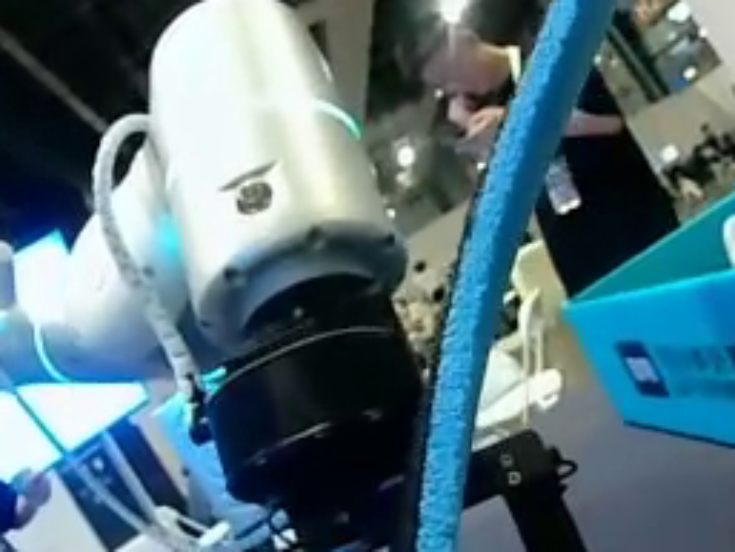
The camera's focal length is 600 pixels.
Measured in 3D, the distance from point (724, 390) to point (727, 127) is 681.1 cm.
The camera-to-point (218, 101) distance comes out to 26.3 cm.
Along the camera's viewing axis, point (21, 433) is 158.7 cm out.
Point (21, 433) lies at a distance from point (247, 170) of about 175.7 cm.
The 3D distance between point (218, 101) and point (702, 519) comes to 38.3 cm.
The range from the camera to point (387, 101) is 768.0 cm.
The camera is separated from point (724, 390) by 37.2 cm.
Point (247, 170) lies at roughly 24.2 cm from the camera.
